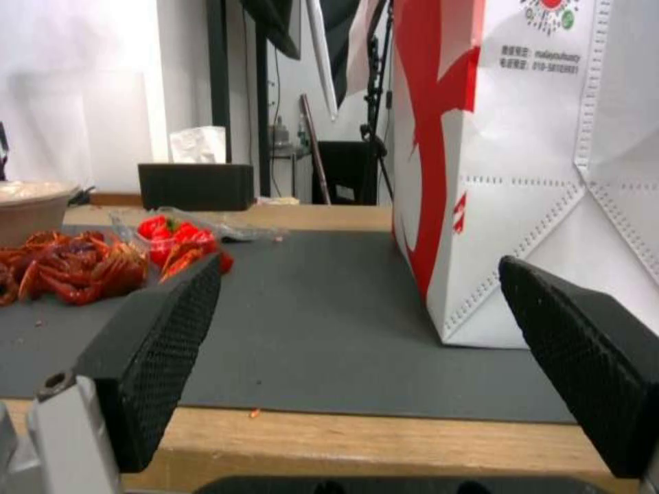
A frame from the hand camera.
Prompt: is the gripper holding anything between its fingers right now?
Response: No, the gripper is open with nothing between its fingers.

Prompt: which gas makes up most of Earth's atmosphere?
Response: Nitrogen

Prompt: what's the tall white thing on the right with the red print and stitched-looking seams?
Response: A takeout-style bag

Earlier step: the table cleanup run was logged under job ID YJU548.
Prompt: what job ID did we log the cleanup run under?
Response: The cleanup run was logged under job ID YJU548.

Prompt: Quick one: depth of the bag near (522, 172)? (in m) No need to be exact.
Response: 0.23

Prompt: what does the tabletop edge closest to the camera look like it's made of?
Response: It looks like wood.

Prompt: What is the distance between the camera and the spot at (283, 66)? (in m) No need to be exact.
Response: 2.60

